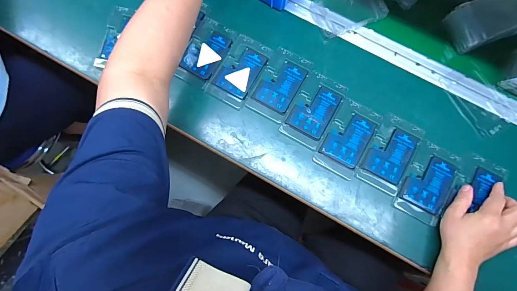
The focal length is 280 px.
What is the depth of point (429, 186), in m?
0.46
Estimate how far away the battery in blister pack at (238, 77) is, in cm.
50.6
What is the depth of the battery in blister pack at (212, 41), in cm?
51.1
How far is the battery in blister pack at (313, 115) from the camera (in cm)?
49.0
